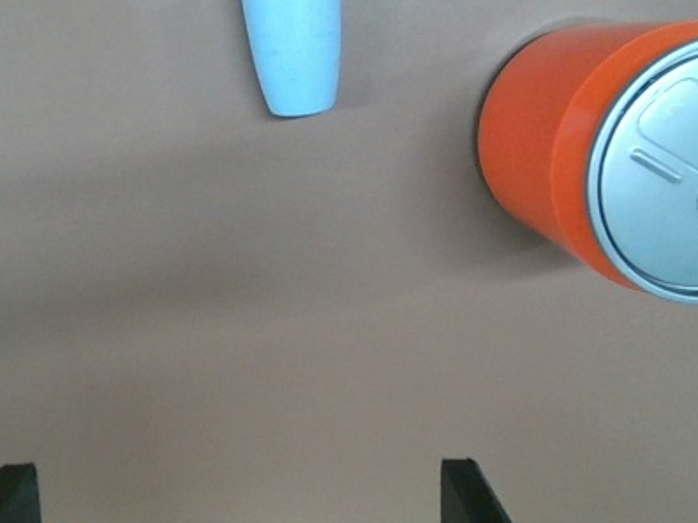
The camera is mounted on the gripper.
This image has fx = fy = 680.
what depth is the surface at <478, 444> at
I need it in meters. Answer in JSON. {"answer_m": 0.694}
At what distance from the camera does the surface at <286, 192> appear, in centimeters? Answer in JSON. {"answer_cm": 59.8}
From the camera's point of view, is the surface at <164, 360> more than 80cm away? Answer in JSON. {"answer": false}
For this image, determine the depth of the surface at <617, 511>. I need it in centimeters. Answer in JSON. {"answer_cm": 73.2}
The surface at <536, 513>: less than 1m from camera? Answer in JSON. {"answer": true}
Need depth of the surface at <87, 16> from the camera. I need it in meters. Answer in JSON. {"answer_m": 0.535}
